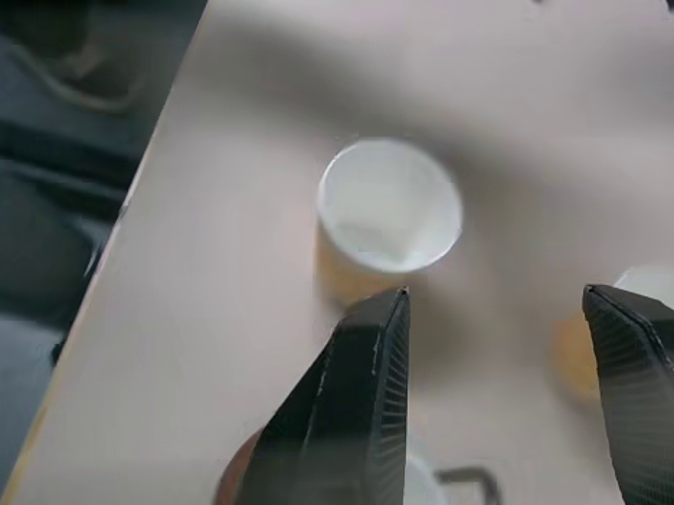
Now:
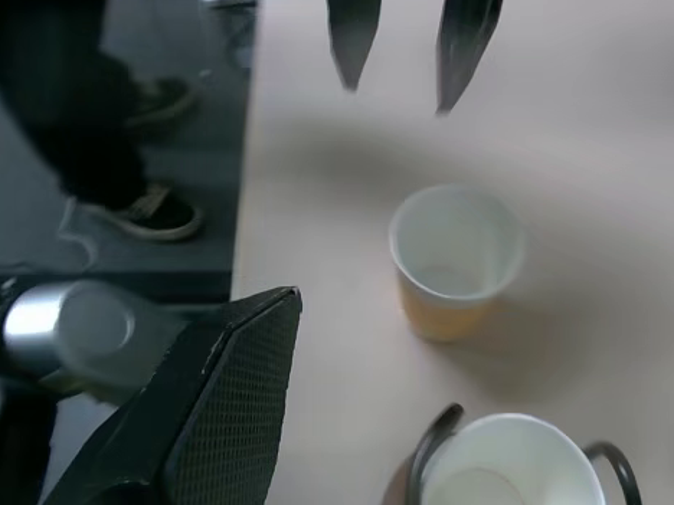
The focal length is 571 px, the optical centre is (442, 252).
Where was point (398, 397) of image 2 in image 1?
[279, 352]
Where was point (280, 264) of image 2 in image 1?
[191, 171]
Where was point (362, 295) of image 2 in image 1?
[273, 232]
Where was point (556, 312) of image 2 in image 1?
[471, 309]
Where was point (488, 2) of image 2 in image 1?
moved
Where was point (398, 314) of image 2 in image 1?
[306, 264]
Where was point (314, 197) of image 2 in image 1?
[252, 111]
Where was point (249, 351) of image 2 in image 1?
on the gripper
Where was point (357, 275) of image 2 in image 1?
[274, 209]
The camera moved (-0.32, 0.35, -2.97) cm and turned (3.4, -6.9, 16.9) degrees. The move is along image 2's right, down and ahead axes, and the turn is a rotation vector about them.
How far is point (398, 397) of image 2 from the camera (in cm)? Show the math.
Match in image 1: (279, 352)
Lens distortion: small
Without the rotation = (279, 352) rotated by (-3.4, 6.9, -16.9) degrees = (389, 417)
Shift in y = 417 - 397 = 20 px
Pixels from centre = 417 - 252 = 165 px
Depth = (focal length * move down - pixels from centre * move ahead) / shift = (571 * 0.35 - 165 * (-2.97)) / 20 = (199.85 - (-490.05)) / 20 = 689.9 / 20 = 34.5 cm
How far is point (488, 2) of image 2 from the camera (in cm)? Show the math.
Match in image 1: it moved, so can't triangulate
Depth: about 19.1 cm
